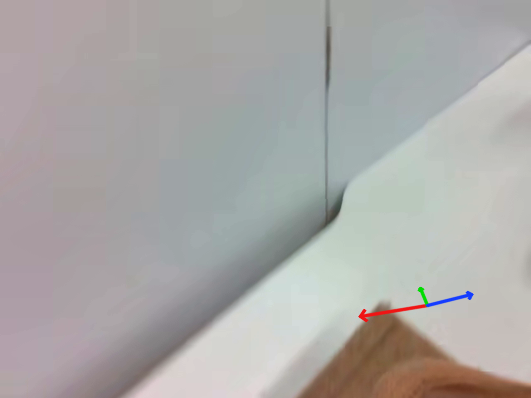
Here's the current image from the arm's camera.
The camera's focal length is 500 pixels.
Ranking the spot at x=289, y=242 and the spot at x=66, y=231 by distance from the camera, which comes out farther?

the spot at x=289, y=242

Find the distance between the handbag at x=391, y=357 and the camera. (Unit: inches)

about 11.6 inches

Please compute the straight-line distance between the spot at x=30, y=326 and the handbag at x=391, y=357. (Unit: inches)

about 8.1 inches

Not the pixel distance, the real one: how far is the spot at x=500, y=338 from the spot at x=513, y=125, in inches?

about 10.2 inches

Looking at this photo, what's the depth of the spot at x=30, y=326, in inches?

about 11.2 inches

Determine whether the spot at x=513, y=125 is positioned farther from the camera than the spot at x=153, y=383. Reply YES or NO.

YES

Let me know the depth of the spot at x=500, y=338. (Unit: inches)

about 13.3 inches

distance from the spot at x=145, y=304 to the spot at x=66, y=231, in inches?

about 3.6 inches

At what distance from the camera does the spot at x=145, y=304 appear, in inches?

about 13.5 inches

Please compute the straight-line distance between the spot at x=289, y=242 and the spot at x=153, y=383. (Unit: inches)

about 6.6 inches

